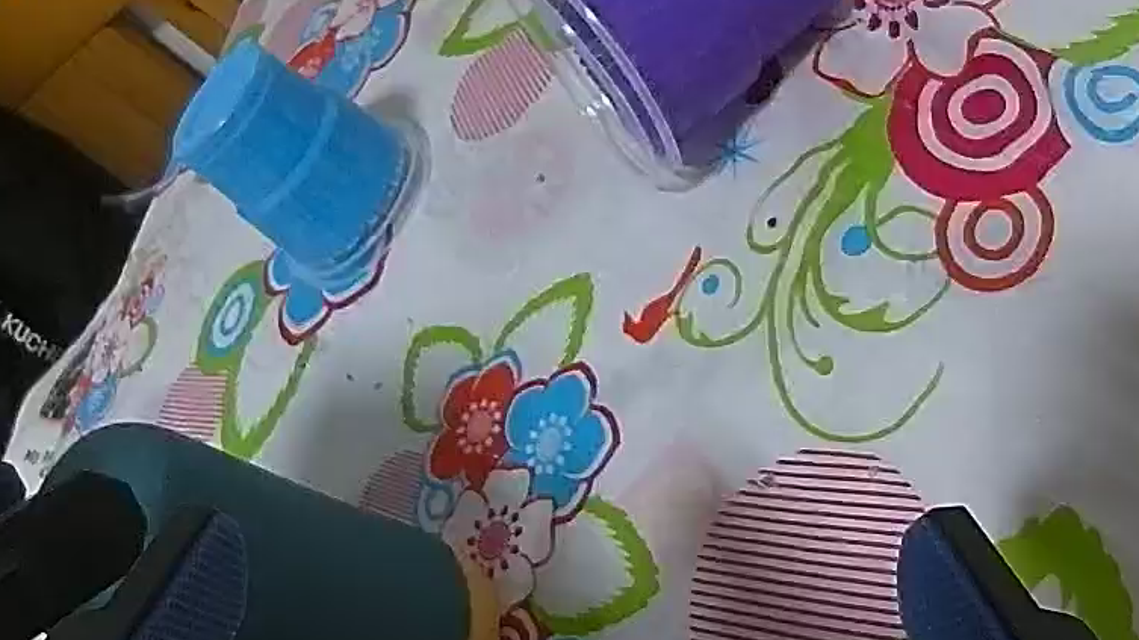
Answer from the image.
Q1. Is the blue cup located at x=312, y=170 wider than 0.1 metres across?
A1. No

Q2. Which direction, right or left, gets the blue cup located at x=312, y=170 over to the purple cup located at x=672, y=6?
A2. right

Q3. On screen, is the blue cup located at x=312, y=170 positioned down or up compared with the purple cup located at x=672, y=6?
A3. down

